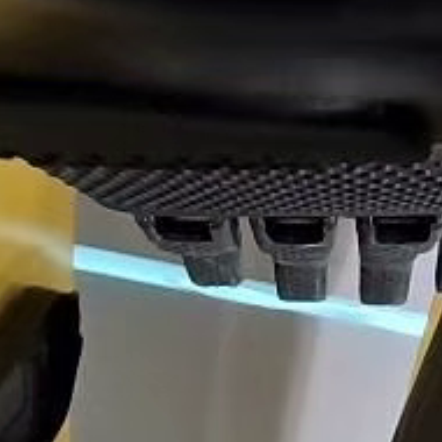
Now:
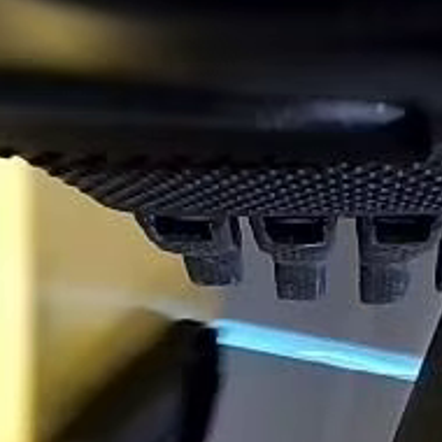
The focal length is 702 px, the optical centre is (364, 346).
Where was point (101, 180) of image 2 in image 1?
on the gripper
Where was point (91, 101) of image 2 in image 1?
on the gripper
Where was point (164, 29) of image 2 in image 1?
on the gripper
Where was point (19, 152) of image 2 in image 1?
on the gripper
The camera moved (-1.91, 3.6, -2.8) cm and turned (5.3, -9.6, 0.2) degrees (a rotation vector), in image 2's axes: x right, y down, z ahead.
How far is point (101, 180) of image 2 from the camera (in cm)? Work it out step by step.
Same point in image 1: it moves with the camera, so can't triangulate
Depth by eye ≈ 8.7 cm
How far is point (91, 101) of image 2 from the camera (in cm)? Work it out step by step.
Same point in image 1: it moves with the camera, so can't triangulate
Depth by eye ≈ 6.3 cm
